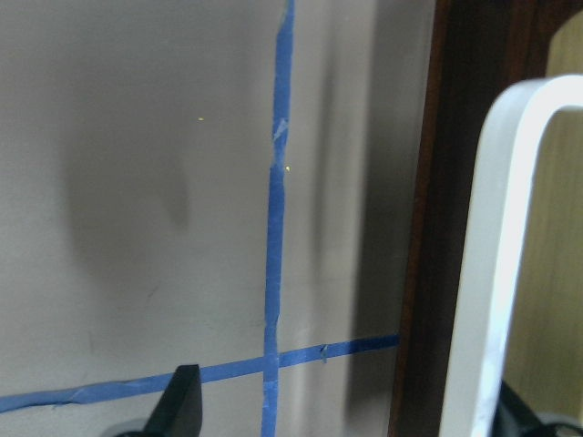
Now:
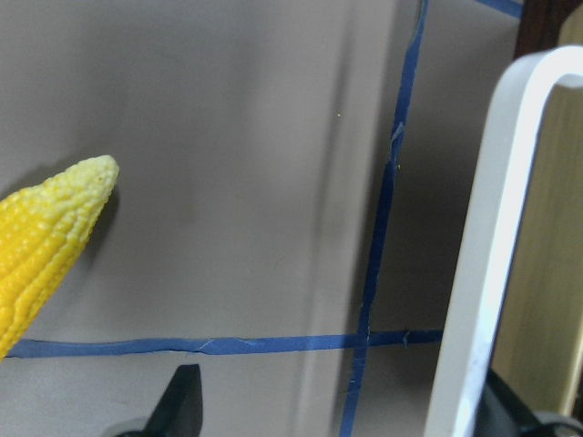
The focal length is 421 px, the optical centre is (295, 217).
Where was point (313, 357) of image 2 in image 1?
[214, 388]
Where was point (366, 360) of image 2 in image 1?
[279, 382]
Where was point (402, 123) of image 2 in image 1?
[284, 119]
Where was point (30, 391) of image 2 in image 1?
out of view
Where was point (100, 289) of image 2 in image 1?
out of view
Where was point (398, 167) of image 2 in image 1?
[287, 169]
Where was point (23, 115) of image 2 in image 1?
out of view
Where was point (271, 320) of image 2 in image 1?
[155, 357]
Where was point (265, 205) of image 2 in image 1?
[124, 232]
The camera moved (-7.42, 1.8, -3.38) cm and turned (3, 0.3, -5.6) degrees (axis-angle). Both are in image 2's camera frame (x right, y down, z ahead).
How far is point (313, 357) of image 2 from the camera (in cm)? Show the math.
Same point in image 1: (214, 388)
Lens distortion: small
Without the rotation = (214, 388) rotated by (-3, -0.3, 5.6) degrees = (192, 405)
Disparity in x = 192 - 313 = -121 px
Pixels from centre = 192 - 295 = -103 px
Depth = (focal length * move right - pixels from centre * move ahead) / disparity = (421 * (-7.42) - (-103) * (-3.38)) / (-121) = (-3123.82 - 348.14) / (-121) = -3471.96 / (-121) = 28.7 cm
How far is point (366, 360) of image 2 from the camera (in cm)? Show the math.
Same point in image 1: (279, 382)
Lens distortion: small
Without the rotation = (279, 382) rotated by (-3, -0.3, 5.6) degrees = (259, 405)
Disparity in x = 259 - 366 = -107 px
Pixels from centre = 259 - 295 = -36 px
Depth = (focal length * move right - pixels from centre * move ahead) / disparity = (421 * (-7.42) - (-36) * (-3.38)) / (-107) = (-3123.82 - 121.68) / (-107) = -3245.5 / (-107) = 30.3 cm
